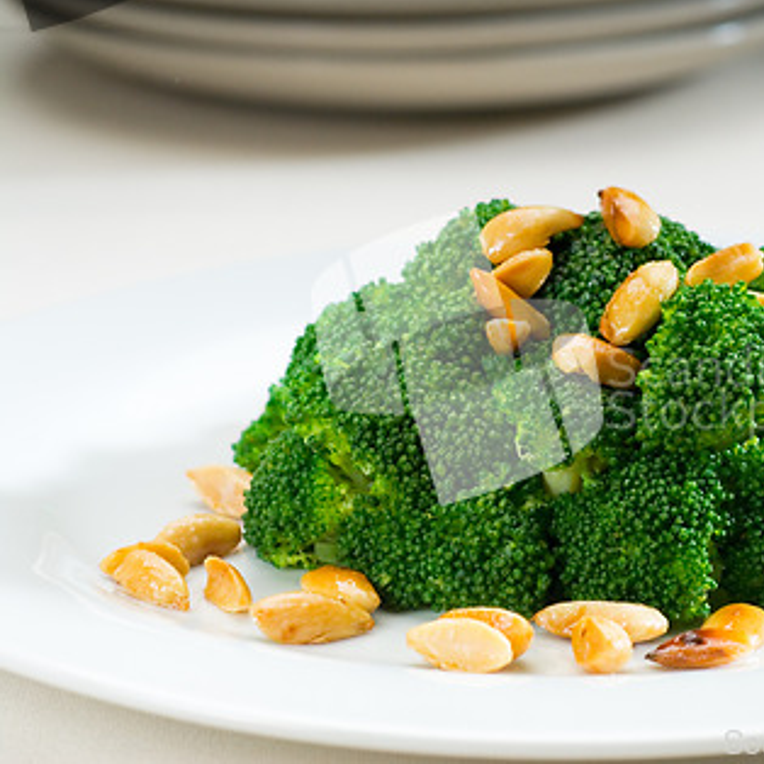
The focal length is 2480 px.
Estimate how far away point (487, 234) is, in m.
0.45
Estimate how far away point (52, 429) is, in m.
0.48
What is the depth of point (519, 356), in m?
0.43
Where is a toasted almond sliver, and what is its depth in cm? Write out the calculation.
Location: (609, 611)
Edge pixels: (536, 614), (665, 621)
Size in pixels = sqrt((665 - 536)**2 + (621 - 614)**2) = 129 px
Actual size ~ 2.1 cm
Depth = focal length * actual size / size in pixels = 2480 * 2.1 / 129 = 40.4 cm
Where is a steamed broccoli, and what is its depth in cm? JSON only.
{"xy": [575, 448], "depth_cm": 42.8}
